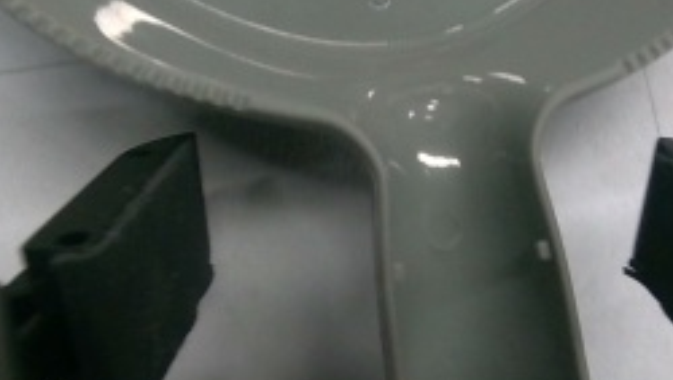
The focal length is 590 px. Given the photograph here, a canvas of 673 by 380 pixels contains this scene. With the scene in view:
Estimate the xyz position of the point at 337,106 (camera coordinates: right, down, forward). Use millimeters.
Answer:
(1, -15, 106)

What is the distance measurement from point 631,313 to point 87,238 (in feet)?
0.35

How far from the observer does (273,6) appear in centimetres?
11.6

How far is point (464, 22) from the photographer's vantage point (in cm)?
12.0

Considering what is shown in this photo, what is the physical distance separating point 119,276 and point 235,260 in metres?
0.04

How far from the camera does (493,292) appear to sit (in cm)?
9.3

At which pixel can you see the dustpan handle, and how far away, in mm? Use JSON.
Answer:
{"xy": [483, 308], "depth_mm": 92}

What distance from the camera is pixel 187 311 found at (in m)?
0.09

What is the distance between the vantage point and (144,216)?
7.9 centimetres

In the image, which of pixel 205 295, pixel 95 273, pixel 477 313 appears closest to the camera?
pixel 95 273

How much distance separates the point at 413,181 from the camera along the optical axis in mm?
101

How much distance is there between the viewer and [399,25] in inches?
4.69

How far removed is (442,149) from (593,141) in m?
0.04

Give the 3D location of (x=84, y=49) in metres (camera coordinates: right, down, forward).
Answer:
(-0.035, -0.020, 0.087)

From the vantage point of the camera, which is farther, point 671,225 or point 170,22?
point 170,22

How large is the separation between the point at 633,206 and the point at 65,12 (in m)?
0.11

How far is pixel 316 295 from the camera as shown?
115 mm
